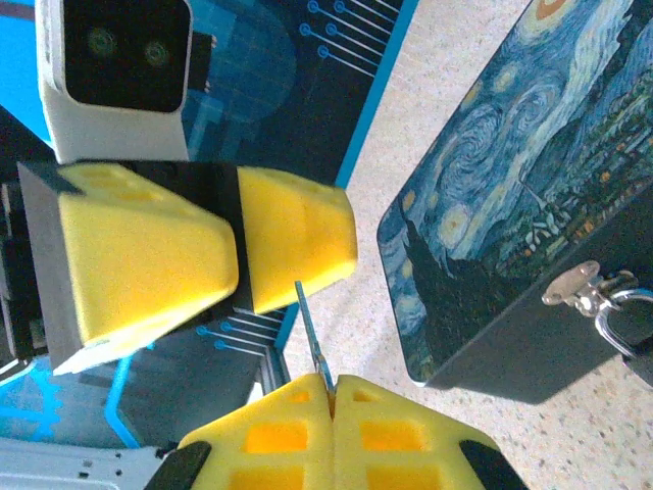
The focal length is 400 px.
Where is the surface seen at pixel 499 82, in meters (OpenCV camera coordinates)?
(0.086, -0.084, 0.199)

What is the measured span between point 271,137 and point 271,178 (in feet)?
1.845

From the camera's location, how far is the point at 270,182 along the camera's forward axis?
0.139 meters

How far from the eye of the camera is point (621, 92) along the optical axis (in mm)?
133

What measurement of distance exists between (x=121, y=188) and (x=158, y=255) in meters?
0.028

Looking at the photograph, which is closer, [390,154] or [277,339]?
[390,154]

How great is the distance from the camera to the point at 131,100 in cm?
14.6

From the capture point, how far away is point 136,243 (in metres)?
0.086

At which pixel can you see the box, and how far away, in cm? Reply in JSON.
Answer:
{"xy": [510, 194], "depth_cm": 16.8}

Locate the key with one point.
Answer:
(308, 323)

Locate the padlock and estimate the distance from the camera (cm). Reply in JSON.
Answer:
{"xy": [615, 325], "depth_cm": 15.0}

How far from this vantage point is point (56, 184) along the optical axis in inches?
3.66

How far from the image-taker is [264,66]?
64.2 centimetres

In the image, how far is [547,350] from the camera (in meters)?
0.172

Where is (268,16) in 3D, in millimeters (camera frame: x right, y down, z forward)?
(-93, -366, 624)

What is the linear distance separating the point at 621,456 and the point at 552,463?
0.112ft

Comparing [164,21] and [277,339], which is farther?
[277,339]

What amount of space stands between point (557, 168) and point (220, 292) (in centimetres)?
13.2

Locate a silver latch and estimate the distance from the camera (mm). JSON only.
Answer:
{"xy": [571, 286], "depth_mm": 143}

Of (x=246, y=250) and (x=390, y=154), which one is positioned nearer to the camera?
(x=246, y=250)

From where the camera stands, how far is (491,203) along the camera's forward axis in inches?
6.99
